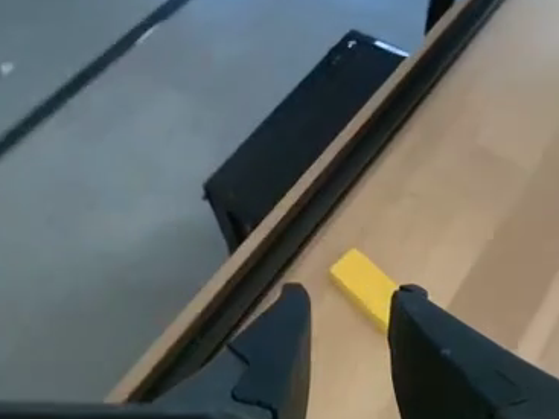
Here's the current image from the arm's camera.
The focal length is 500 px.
| end effector to the yellow block at (367,287) axial | 0.181 meters |
| lateral correction for the yellow block at (367,287) | right 0.030 meters |
